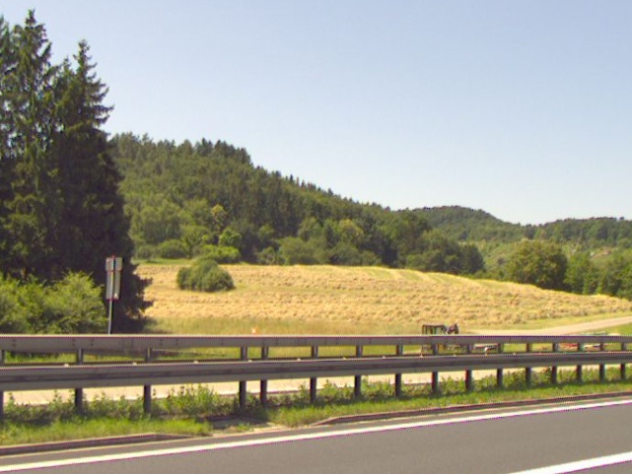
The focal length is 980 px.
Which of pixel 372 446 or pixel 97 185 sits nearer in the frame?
pixel 372 446

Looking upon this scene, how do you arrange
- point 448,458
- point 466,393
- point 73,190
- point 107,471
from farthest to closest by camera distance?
point 73,190
point 466,393
point 448,458
point 107,471

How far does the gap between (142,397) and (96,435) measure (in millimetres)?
2822

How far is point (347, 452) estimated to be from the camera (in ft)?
38.8

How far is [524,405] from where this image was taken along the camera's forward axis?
19.6 m

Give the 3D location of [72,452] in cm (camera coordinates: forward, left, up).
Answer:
(1115, 287, -245)

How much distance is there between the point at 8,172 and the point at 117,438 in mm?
47092

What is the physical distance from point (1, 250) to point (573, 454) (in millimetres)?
47716

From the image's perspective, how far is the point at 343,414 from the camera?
16.4 metres

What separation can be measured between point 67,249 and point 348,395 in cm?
4214

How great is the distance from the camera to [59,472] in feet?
31.8

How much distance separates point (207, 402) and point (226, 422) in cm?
58

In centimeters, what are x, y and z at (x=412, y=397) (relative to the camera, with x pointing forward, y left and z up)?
(1917, -182, -299)

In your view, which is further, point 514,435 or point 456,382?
point 456,382

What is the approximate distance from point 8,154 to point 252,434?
47.7 meters

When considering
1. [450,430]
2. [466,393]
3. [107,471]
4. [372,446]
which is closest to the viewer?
[107,471]

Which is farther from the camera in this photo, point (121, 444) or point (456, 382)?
point (456, 382)

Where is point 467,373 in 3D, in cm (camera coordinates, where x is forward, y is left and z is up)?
(2267, -334, -300)

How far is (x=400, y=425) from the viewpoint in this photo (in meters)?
15.2

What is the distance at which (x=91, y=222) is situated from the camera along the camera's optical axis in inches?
2299

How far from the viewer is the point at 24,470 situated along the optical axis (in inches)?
383

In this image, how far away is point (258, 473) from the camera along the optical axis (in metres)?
9.84

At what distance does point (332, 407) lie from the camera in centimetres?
1637
